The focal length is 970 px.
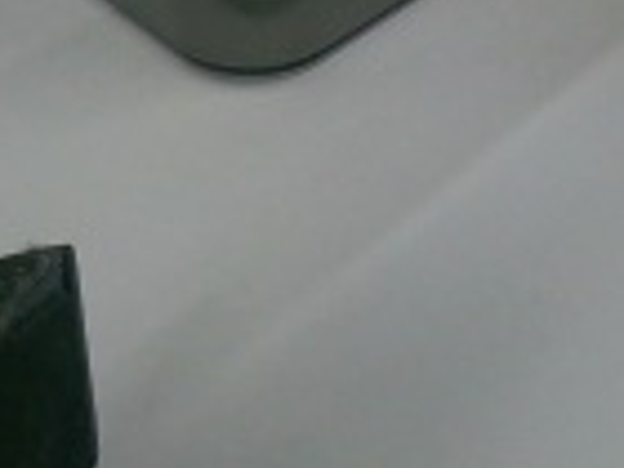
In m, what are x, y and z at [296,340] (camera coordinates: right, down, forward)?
(-0.002, 0.018, 0.165)

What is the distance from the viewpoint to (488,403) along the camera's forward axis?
154mm

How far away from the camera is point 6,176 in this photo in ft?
0.626

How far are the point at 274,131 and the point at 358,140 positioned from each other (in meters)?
0.017

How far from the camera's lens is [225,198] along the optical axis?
0.603 feet

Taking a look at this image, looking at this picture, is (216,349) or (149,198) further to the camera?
(149,198)

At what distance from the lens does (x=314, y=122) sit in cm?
19.4

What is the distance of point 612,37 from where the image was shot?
0.203 meters

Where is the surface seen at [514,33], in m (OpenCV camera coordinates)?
(0.044, -0.044, 0.205)

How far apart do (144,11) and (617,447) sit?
13.3cm

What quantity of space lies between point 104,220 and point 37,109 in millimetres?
33

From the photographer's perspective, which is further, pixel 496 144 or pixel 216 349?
pixel 496 144

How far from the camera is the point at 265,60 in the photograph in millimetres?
202

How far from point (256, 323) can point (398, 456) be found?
0.034 m

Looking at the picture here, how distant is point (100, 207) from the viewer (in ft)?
0.606

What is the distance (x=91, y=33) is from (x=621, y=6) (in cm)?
11.5

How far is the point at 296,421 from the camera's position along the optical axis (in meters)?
0.156

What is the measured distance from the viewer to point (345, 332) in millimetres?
164

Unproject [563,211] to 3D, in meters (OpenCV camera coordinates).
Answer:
(0.047, -0.004, 0.176)

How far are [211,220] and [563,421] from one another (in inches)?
2.86
